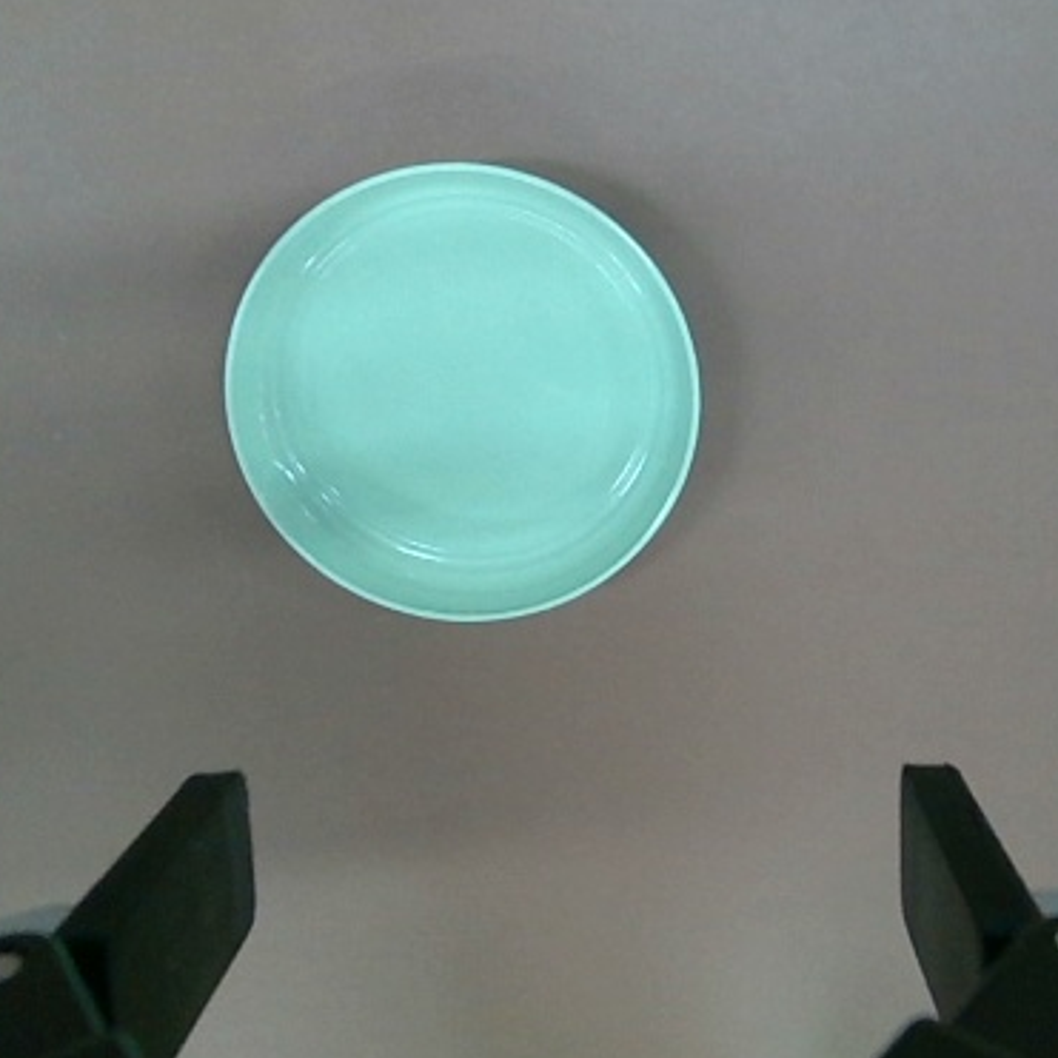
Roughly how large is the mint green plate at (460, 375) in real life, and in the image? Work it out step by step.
Real size ≈ 19.7 cm
Opposite edges: (295, 226), (629, 561)
Apparent size = sqrt((629 - 295)^2 + (561 - 226)^2) = 473 px
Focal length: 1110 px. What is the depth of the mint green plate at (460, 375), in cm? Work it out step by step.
Depth = focal length * real size / apparent size = 1110 * 19.7 / 473 = 46.2 cm
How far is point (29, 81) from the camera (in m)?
0.451
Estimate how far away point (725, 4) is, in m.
0.445
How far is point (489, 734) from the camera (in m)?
0.527
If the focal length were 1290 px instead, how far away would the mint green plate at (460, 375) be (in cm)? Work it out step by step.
Depth = focal length * real size / apparent size = 1290 * 19.7 / 473 = 53.7 cm
